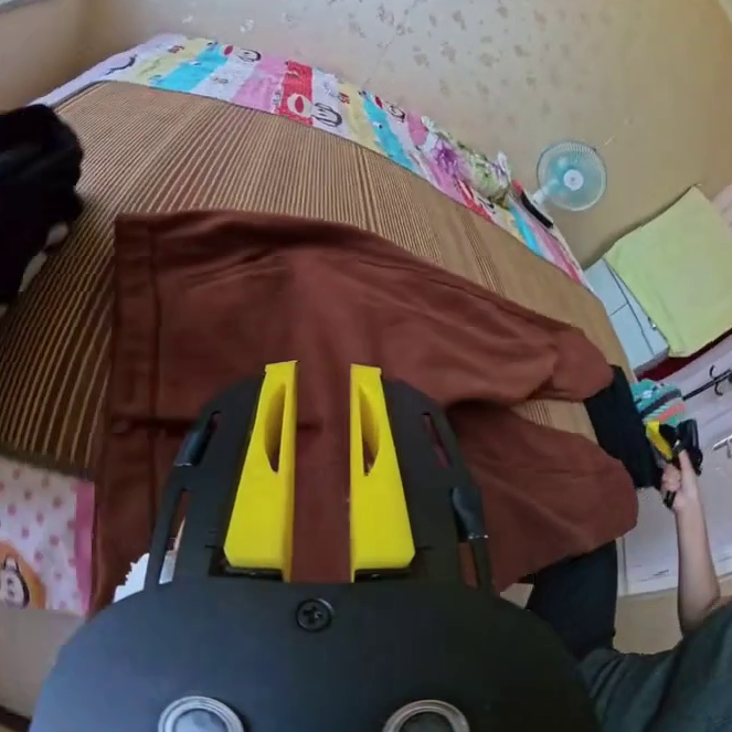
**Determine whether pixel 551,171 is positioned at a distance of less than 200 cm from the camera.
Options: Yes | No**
Yes

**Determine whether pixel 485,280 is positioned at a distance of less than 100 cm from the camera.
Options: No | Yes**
Yes

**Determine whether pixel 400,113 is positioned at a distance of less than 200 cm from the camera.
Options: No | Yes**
Yes

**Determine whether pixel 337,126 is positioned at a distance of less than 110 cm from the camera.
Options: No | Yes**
Yes

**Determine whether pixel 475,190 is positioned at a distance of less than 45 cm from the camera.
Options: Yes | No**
No

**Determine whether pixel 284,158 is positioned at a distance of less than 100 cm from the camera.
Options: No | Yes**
Yes

